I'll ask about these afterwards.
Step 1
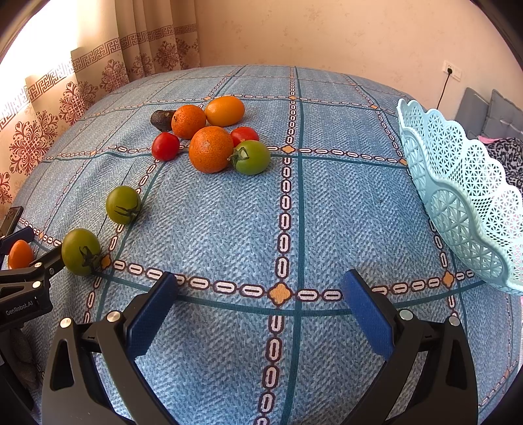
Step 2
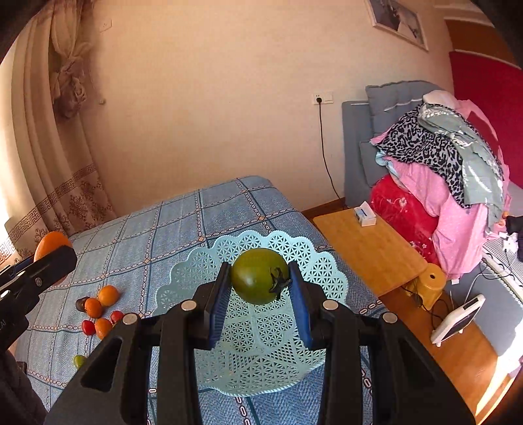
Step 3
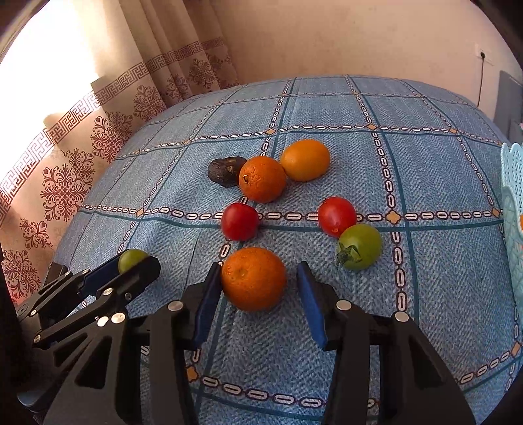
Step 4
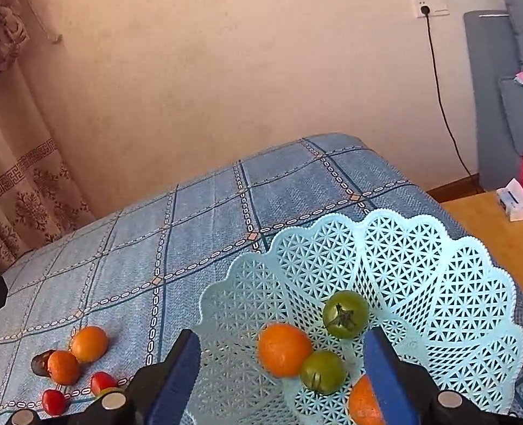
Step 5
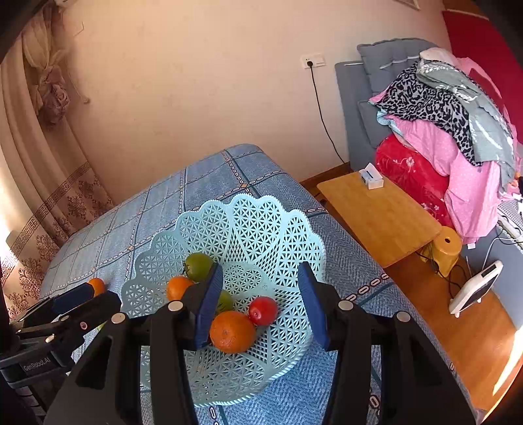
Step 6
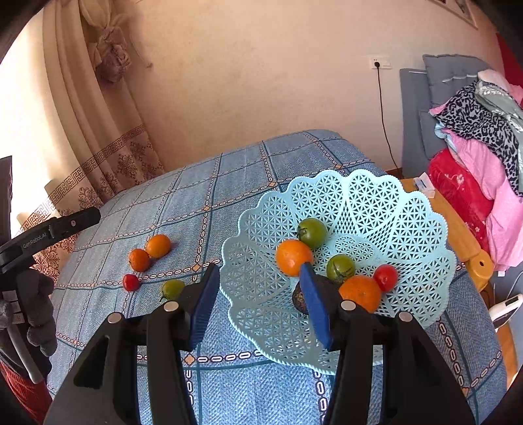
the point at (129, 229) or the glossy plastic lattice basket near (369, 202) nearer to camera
It's the glossy plastic lattice basket near (369, 202).
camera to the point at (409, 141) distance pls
107.2 cm.
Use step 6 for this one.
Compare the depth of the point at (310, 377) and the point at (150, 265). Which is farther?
The more distant is the point at (150, 265).
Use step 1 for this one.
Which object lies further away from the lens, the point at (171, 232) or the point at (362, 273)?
It's the point at (171, 232).
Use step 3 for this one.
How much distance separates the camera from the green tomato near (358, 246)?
Around 10.0 cm.
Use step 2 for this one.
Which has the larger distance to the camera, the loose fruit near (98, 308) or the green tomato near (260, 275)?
the loose fruit
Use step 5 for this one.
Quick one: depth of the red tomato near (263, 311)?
The camera is 14.9 cm from the red tomato near (263, 311).
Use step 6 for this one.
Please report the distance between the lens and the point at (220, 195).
Maybe 37.7 cm.
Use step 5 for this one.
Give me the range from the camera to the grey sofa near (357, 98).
Somewhere near 106.7 cm.
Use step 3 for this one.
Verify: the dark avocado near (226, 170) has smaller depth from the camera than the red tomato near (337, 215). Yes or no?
No.
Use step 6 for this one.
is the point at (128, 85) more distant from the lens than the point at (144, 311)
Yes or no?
Yes.
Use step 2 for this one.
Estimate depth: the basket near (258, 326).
Approximately 21.0 cm.
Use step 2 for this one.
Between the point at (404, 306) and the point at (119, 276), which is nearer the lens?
It's the point at (119, 276).
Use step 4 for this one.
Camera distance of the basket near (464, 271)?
That's 18.7 cm.
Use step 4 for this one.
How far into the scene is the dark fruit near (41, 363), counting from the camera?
Roughly 28.0 cm.
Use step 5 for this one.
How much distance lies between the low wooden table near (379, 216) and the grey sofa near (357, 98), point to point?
Around 85.6 cm, point to point.
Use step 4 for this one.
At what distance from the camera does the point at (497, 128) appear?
The depth is 113.2 cm.
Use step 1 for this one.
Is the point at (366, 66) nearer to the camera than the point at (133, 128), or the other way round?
The point at (133, 128) is closer to the camera.
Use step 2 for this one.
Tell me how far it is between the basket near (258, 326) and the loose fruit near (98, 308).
roughly 28.0 cm
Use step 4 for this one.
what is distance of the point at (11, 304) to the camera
Roughly 44.4 cm from the viewpoint.
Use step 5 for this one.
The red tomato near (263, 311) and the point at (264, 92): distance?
Roughly 119.6 cm in a straight line.
